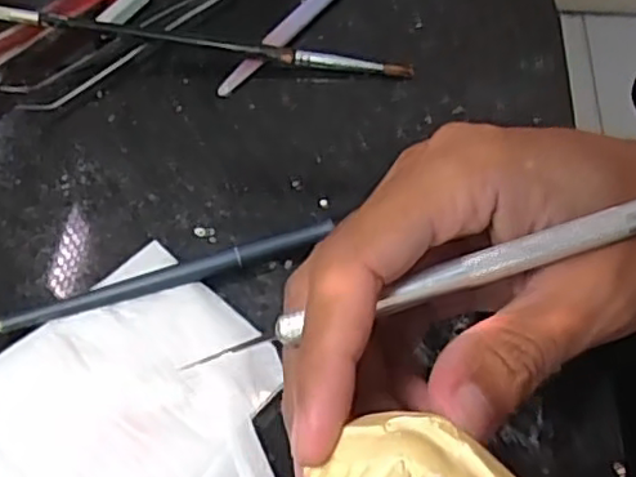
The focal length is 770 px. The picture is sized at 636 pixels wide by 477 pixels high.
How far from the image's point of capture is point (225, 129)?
0.32 m

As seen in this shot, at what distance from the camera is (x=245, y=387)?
25.1cm

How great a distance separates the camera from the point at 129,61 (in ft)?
1.09

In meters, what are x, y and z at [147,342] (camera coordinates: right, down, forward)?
(-0.058, 0.035, 0.267)

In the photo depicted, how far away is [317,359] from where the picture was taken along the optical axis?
170 millimetres

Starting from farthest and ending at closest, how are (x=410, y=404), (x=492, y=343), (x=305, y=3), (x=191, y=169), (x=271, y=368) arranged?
(x=305, y=3) > (x=191, y=169) > (x=271, y=368) > (x=410, y=404) > (x=492, y=343)

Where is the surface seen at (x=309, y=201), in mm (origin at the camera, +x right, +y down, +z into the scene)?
(-3, -14, 297)

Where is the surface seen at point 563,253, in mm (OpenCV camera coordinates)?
(60, 4, 187)

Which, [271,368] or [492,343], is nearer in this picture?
[492,343]

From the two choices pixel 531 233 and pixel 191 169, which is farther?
pixel 191 169

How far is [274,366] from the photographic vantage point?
25.5 centimetres

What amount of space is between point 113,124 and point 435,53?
0.466 ft

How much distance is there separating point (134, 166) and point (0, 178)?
53 millimetres

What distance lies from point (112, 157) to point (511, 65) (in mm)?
174

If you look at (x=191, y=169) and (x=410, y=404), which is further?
(x=191, y=169)

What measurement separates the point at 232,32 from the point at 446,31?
96mm

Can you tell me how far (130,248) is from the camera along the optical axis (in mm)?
288

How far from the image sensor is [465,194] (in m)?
0.18

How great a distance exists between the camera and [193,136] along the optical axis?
0.32 metres

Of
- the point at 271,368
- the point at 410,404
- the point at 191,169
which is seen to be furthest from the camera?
the point at 191,169

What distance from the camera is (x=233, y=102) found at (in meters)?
0.32

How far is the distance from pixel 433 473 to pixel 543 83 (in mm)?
223
